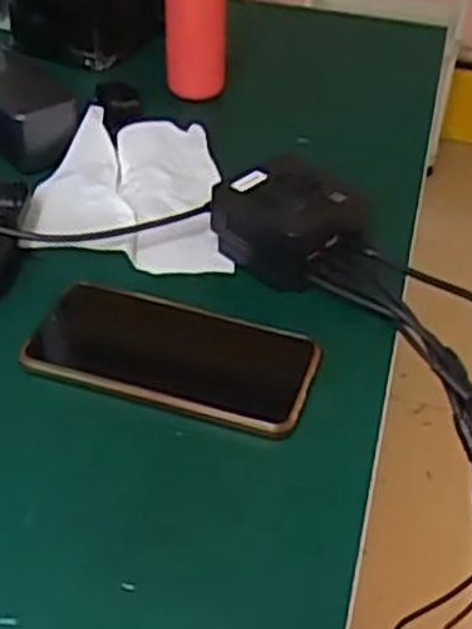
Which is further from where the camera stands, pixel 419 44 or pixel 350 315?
pixel 419 44

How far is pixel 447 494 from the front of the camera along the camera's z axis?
4.840 ft

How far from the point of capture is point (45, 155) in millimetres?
658

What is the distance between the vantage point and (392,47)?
3.309 feet

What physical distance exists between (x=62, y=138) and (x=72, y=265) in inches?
5.10

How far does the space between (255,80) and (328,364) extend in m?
0.404

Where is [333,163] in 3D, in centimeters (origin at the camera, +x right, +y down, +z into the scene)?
(13.3, -20.5, 114.2)

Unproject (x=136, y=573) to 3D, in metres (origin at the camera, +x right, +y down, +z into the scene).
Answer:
(-0.047, 0.123, 0.398)

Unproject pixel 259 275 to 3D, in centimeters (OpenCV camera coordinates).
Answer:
(1.6, -2.6, 56.2)

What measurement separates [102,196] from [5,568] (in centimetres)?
29.9

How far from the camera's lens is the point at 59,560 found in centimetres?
40.4

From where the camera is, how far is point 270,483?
17.02 inches

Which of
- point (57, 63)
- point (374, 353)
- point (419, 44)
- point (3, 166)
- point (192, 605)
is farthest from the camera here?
point (419, 44)

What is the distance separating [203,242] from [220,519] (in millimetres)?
232

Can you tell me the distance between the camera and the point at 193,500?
43.1 cm

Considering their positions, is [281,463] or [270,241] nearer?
[281,463]

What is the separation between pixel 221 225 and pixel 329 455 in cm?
19.6

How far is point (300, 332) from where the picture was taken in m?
0.519

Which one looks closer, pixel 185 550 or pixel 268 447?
pixel 185 550

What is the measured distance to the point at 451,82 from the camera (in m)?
2.354

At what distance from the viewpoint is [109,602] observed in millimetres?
388

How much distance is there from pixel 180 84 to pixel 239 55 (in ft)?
0.214

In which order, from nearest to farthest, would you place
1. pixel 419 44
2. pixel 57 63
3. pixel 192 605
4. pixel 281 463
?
pixel 192 605
pixel 281 463
pixel 57 63
pixel 419 44
